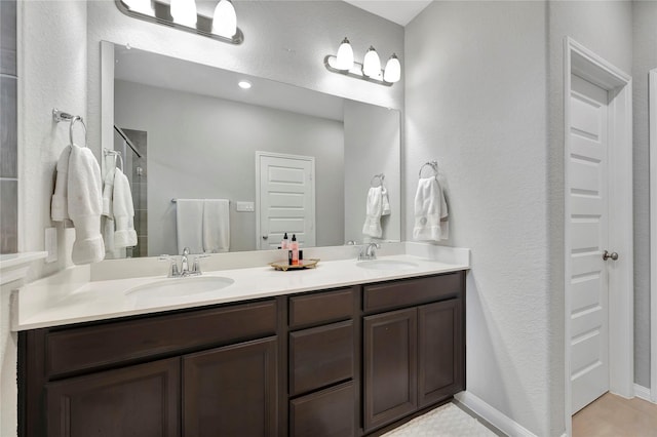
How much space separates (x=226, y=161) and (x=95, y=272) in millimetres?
873

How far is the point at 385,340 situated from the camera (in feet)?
5.00

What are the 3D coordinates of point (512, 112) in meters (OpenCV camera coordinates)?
(1.02, -0.59, 1.57)

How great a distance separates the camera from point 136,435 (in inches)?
40.1

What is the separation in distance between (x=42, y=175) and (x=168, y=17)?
1097 mm

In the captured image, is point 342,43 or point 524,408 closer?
point 524,408

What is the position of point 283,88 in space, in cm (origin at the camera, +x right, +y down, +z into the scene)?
(-30, -86, 187)

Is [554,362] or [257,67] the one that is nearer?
[554,362]

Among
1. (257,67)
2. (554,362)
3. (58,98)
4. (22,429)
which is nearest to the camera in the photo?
(22,429)

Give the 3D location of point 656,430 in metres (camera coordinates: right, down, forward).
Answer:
(1.82, 1.18, 1.57)

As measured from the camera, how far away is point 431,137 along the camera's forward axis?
2.09 metres

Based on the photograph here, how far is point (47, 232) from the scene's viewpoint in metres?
1.05

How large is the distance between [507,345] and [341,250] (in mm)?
1145

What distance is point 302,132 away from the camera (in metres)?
1.96

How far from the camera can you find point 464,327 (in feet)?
6.02

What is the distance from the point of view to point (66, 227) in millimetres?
1105

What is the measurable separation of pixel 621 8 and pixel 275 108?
232 cm

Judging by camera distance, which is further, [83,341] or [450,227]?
[450,227]

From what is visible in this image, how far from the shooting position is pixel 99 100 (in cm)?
142

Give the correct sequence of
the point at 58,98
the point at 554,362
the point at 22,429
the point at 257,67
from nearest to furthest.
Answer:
the point at 22,429
the point at 58,98
the point at 554,362
the point at 257,67

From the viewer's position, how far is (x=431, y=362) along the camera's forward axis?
1.69 meters

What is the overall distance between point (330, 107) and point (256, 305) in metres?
1.49

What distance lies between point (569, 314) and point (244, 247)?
5.98ft
